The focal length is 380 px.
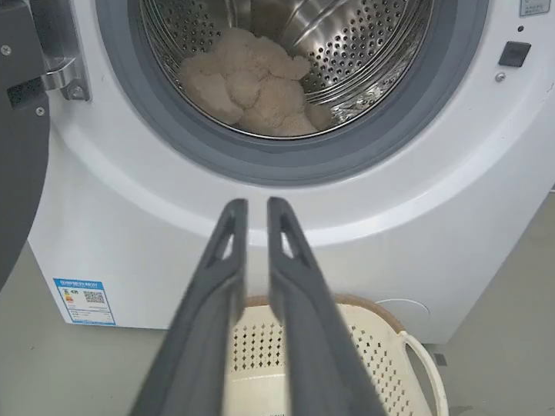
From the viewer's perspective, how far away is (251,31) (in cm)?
62.3

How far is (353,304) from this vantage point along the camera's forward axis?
0.518 meters

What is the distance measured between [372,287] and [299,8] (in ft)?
1.558

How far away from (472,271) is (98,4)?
517 millimetres

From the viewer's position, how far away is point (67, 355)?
57.7 centimetres

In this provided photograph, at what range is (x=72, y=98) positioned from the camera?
14.13 inches

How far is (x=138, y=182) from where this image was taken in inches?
16.81

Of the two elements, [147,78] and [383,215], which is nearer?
[147,78]

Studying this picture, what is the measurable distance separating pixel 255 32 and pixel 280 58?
82 millimetres

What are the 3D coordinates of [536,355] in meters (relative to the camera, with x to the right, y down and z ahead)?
(0.436, 0.251, 0.646)

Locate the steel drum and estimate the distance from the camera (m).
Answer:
[365,20], 0.631 m

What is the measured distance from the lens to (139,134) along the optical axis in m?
0.390

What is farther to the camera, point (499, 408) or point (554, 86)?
point (499, 408)

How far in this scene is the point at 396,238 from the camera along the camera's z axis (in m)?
0.456

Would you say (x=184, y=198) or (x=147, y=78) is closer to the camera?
(x=147, y=78)

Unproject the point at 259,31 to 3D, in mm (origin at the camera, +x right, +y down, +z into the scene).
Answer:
(-35, -305, 630)

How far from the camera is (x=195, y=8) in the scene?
57.4 centimetres

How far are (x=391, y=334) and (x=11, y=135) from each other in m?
0.474
